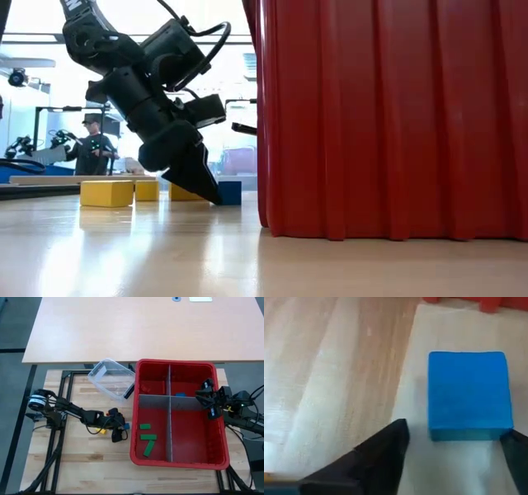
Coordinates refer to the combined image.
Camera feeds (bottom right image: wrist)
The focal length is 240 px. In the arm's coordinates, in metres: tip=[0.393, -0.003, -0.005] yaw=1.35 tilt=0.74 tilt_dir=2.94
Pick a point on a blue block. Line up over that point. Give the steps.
Blue block: at (469, 393)
Spot straight below the gripper: (451, 430)
Offset right in the picture ≈ 0.005 m
Offset up in the picture ≈ 0.009 m
Picture right, in the arm's axes = (cos(yaw), sin(yaw)) = (cos(1.35), sin(1.35)) = (0.219, 0.976)
Picture up, in the arm's axes = (-sin(yaw), cos(yaw)) = (-0.976, 0.219)
Move = offset right * picture right + offset up * picture up = 0.005 * (0.219, 0.976) + 0.009 * (-0.976, 0.219) = (-0.008, 0.007) m
New position = tip + move = (0.393, -0.003) + (-0.008, 0.007) = (0.385, 0.004) m
Distance to move = sqrt((-0.008)^2 + 0.007^2) = 0.011 m
Lined up to begin with (within 0.02 m)? 0.011 < 0.02, so yes
